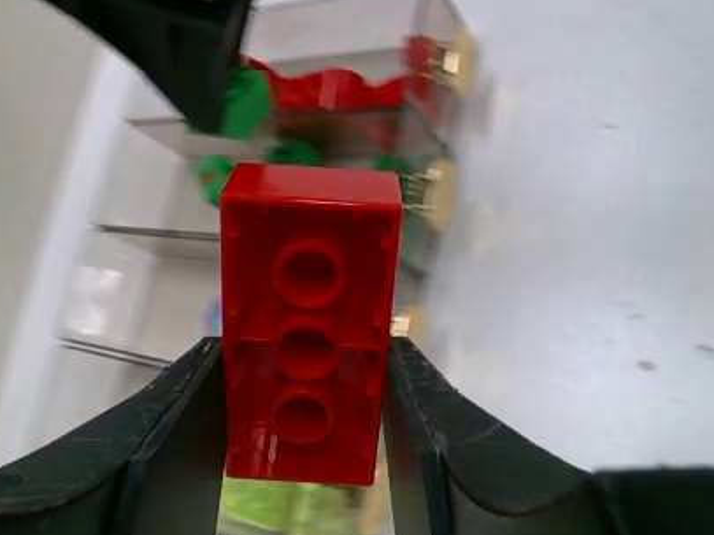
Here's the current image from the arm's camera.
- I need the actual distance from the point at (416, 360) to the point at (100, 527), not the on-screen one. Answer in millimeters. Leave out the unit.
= 69
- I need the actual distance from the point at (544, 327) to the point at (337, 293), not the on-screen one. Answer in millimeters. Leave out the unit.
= 257
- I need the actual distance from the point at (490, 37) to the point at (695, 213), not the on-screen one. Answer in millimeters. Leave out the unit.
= 167
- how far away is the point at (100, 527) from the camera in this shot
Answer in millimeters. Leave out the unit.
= 67
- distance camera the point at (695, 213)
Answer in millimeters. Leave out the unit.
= 342
